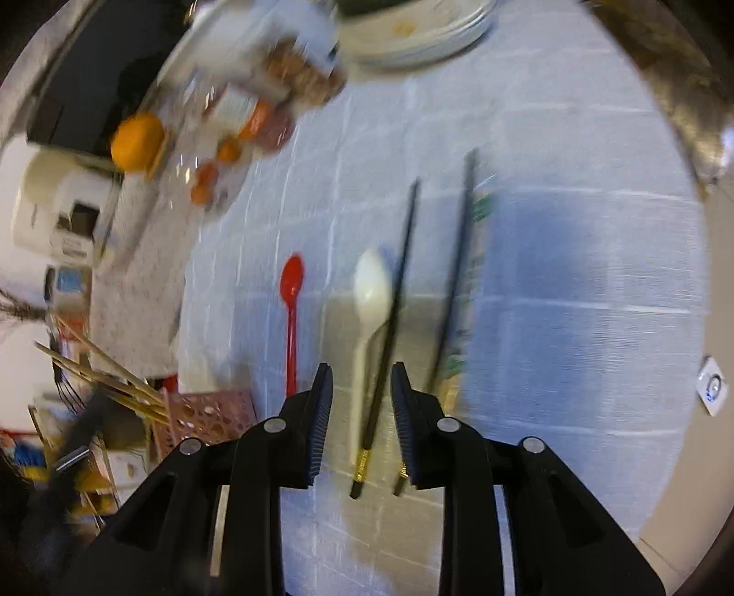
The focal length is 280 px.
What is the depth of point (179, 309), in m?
0.619
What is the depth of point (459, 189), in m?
0.170
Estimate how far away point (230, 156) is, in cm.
33.8
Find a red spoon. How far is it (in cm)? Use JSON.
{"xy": [291, 278], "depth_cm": 24.7}
